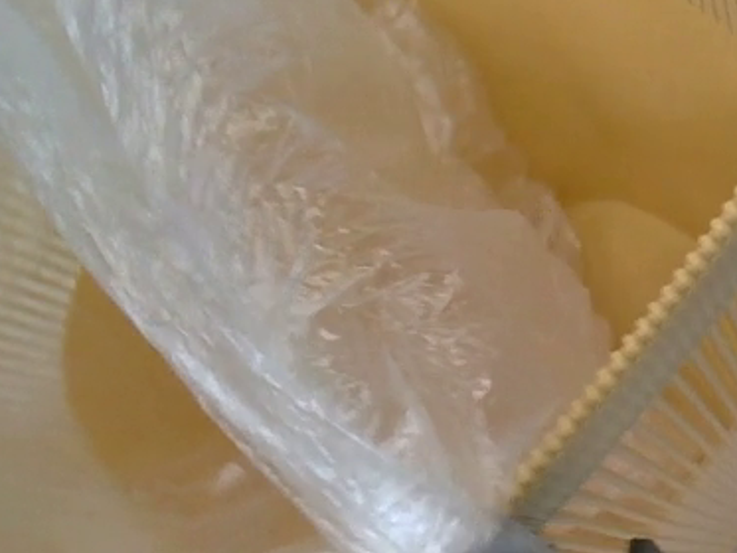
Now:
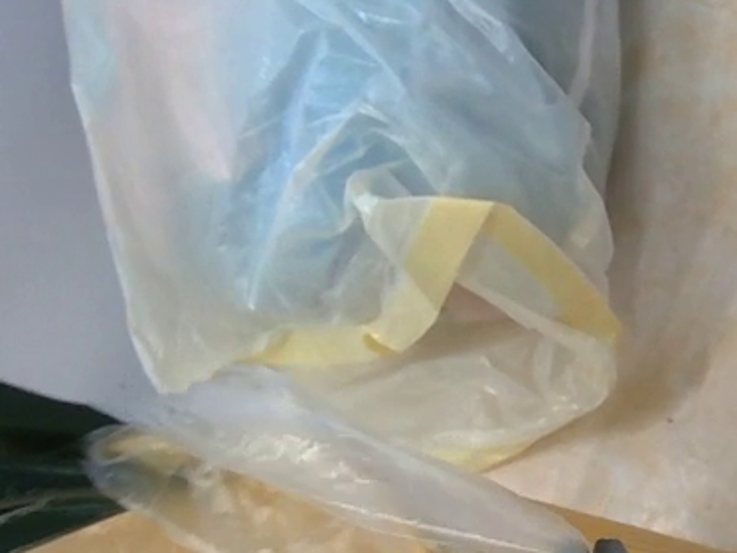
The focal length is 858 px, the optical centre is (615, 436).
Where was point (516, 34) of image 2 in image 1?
out of view
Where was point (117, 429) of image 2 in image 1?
moved
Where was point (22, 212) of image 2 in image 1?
out of view
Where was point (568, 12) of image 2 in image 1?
out of view
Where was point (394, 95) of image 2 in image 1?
out of view
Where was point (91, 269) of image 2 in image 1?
out of view
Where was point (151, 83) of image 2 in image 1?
out of view
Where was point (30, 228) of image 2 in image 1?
out of view
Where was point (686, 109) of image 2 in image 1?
out of view
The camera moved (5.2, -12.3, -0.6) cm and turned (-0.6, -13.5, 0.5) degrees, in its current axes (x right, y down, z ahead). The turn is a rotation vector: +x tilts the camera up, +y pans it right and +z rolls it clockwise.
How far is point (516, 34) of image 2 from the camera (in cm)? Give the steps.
Same point in image 1: out of view, so can't triangulate
Estimated depth ≈ 37.5 cm
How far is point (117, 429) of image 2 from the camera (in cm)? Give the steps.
Same point in image 1: it moved, so can't triangulate
Estimated depth ≈ 19.9 cm
